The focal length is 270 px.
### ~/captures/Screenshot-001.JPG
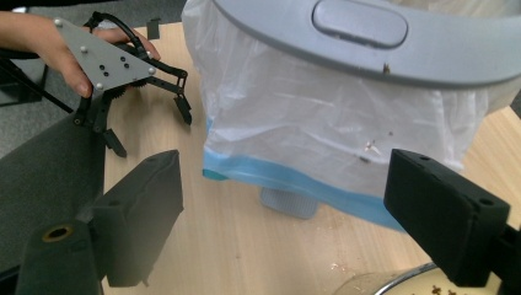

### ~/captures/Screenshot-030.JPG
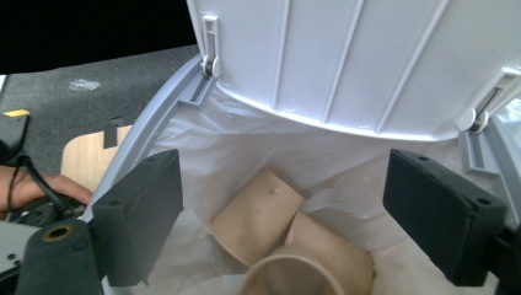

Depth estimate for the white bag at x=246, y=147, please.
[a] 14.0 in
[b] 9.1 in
b
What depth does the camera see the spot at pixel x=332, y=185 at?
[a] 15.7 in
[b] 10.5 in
b
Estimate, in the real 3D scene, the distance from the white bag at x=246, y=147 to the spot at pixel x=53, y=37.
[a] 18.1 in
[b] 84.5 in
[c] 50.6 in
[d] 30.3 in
c
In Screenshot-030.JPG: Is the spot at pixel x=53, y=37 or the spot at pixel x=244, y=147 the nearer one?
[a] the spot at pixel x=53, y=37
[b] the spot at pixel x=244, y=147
b
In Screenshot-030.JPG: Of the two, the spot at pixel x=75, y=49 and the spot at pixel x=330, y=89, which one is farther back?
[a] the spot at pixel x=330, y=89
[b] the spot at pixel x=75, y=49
b
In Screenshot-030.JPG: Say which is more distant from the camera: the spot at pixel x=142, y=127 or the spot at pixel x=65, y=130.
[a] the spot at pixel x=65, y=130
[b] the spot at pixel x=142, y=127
a
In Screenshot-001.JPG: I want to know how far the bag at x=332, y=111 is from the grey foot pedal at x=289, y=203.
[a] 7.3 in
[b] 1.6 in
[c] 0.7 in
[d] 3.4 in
a
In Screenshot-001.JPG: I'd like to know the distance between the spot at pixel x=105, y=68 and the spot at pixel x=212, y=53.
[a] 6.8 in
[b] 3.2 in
a
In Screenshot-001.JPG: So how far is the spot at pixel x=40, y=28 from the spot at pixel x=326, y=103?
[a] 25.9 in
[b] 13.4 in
b
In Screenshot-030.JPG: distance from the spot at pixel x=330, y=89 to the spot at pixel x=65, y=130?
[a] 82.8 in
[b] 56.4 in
b
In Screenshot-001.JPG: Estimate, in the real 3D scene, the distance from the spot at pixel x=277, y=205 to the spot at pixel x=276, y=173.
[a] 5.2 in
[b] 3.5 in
a
